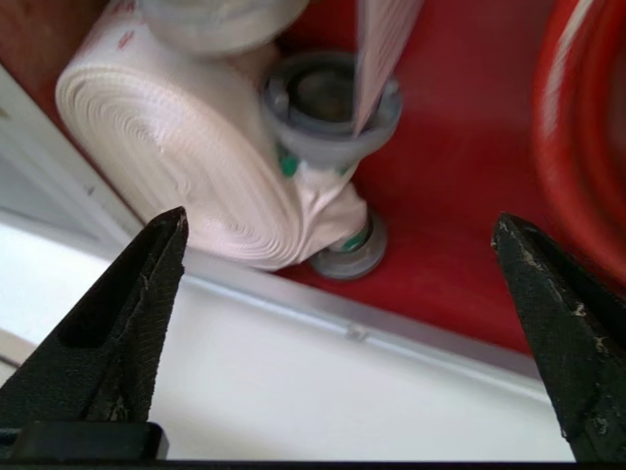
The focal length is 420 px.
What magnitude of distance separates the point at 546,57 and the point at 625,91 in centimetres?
7.8

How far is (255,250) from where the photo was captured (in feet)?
1.551

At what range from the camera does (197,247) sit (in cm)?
50.8

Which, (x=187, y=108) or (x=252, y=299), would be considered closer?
(x=187, y=108)

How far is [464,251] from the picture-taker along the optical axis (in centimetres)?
53.6

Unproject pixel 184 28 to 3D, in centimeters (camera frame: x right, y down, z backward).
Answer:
(-7.1, -11.4, -23.1)

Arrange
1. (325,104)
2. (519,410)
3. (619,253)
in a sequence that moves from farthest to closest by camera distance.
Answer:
(519,410) → (325,104) → (619,253)

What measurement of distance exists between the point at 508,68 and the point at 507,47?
19 millimetres

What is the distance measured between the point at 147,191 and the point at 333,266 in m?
0.229

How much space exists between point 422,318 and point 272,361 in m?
0.183

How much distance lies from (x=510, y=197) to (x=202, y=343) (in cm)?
37.5

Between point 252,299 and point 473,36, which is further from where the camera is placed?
point 252,299

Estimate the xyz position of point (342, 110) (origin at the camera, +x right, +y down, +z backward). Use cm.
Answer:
(2.3, -9.8, -33.5)

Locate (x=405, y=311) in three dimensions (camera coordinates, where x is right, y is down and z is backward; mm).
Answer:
(111, 91, -510)

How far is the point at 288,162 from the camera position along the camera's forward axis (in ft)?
1.160

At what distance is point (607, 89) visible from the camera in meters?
0.227

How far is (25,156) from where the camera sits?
35.0cm

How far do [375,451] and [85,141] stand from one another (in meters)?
0.399

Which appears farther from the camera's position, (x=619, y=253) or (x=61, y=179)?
(x=61, y=179)

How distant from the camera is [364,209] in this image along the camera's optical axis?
50.0 cm

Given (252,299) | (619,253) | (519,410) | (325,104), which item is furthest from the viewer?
(252,299)

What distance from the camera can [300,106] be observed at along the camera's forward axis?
32.1 centimetres

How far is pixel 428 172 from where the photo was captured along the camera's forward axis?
45.9 cm
